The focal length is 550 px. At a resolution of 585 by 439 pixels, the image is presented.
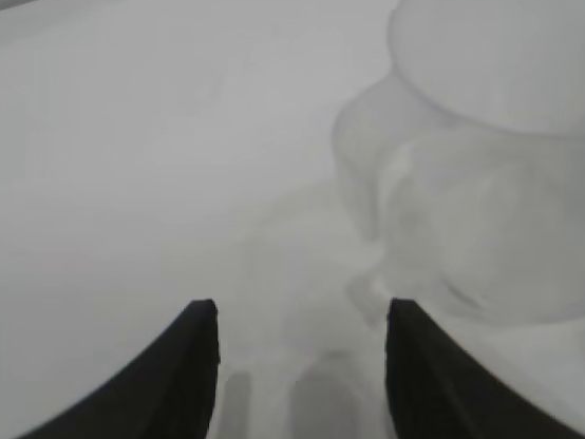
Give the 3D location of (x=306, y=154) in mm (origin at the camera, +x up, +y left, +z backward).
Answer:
(25, -5, -206)

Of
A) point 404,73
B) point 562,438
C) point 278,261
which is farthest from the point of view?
point 404,73

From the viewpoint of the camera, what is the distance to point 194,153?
222mm

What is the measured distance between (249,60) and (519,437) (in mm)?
217

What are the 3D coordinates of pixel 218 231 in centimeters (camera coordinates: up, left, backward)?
(-0.4, 2.6, -19.4)

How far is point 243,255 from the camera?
7.26 inches

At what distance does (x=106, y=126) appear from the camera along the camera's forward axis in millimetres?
248

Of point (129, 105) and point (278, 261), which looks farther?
point (129, 105)

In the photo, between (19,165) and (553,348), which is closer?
(553,348)

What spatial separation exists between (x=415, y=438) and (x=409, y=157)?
11.8cm

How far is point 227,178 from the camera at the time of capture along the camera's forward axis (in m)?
0.209

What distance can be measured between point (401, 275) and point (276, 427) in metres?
0.057

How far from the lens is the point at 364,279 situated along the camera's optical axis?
0.555 feet

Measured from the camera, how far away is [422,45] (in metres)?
0.233

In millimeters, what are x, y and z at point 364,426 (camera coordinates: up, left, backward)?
(-54, -19, -143)

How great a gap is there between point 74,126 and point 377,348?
0.178 m

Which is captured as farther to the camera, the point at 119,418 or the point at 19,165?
the point at 19,165

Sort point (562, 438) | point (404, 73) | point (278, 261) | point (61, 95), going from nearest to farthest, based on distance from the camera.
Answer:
point (562, 438)
point (278, 261)
point (404, 73)
point (61, 95)

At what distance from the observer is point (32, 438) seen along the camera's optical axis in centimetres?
7.1

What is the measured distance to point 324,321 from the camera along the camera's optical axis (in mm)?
163

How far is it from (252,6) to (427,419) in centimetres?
24.5

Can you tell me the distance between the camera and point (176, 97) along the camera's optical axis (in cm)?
24.9

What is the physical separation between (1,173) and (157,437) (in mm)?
205
